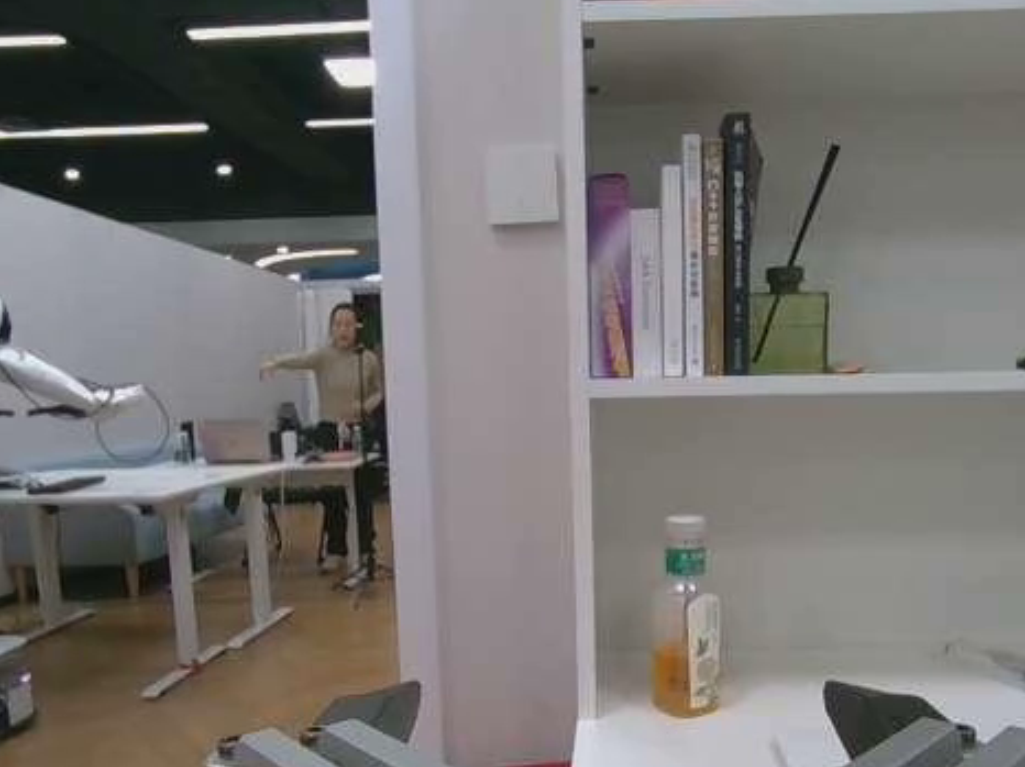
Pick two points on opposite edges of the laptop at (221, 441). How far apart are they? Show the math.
Real span ≈ 39.7 cm
Endpoints: (196, 441), (267, 441)
Span in the image = 267 - 196 = 71 px
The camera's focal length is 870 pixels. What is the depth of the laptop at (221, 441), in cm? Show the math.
Distance = focal length * real span / span in the image = 870 * 39.7 / 71 = 486.5 cm
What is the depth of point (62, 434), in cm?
459.0
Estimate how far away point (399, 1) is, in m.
1.017
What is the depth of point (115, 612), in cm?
419.6
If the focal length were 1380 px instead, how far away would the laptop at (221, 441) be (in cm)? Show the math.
Distance = focal length * real span / span in the image = 1380 * 39.7 / 71 = 771.6 cm
